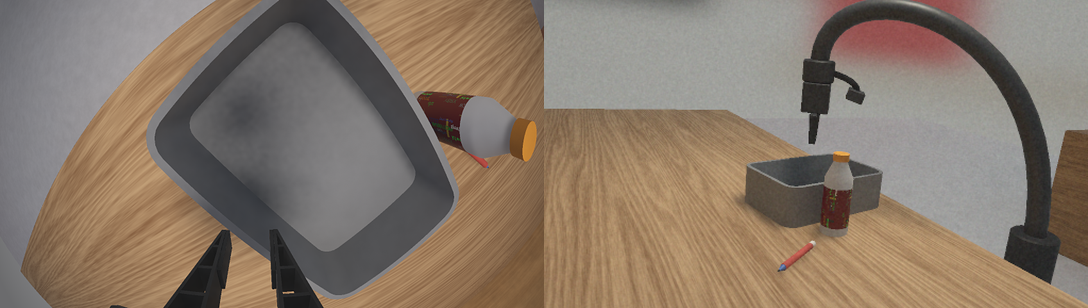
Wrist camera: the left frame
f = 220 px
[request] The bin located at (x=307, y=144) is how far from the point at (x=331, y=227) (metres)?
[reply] About 0.113 m, straight-line.
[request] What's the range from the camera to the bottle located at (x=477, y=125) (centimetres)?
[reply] Approximately 11.5 cm.
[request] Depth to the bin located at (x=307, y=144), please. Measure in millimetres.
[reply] The bin located at (x=307, y=144) sits about 229 mm away.
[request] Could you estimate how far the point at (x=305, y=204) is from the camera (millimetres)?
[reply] 249 mm or so.
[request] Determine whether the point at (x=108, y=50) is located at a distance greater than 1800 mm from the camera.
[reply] No
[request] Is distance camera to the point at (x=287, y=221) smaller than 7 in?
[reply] No
